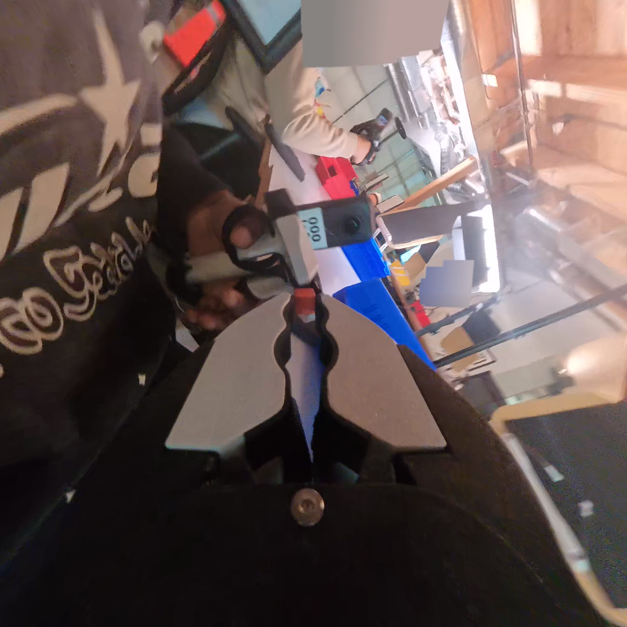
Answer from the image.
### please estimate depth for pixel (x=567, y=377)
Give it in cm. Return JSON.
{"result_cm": 453.7}

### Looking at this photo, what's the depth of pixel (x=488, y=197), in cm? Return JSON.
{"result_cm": 489.9}

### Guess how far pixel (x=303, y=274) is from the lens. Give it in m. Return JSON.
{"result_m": 0.143}

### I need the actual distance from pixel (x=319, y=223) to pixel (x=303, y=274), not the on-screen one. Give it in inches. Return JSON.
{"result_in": 5.7}

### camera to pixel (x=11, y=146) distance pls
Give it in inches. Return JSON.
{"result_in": 3.2}

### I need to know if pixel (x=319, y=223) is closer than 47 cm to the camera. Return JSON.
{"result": true}

